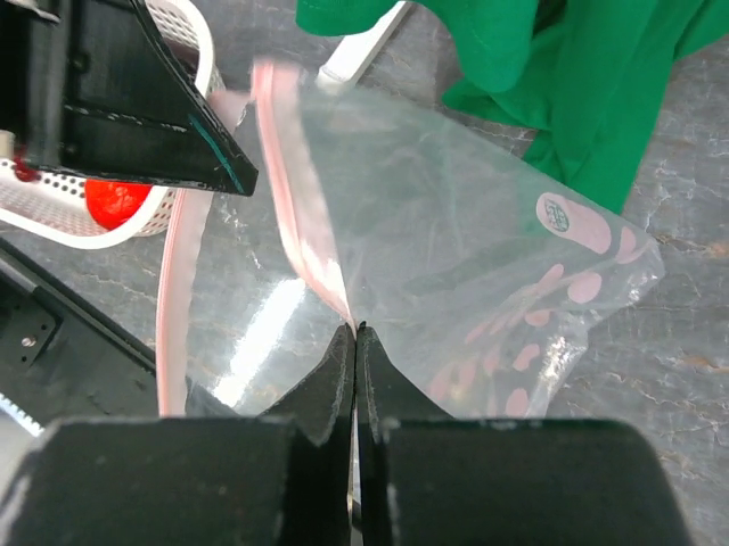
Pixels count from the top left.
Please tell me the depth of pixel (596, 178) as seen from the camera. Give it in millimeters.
375 mm.

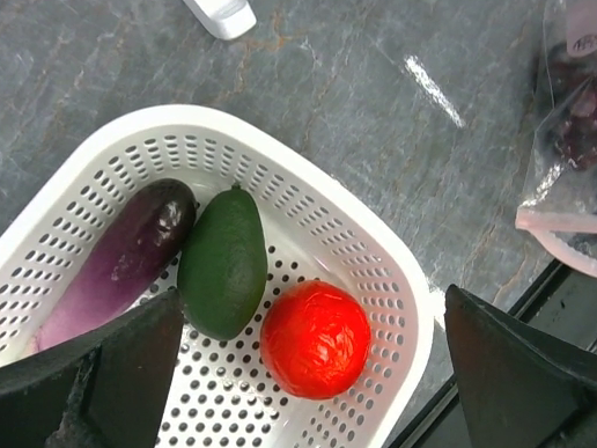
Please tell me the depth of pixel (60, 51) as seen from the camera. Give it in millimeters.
330 mm.

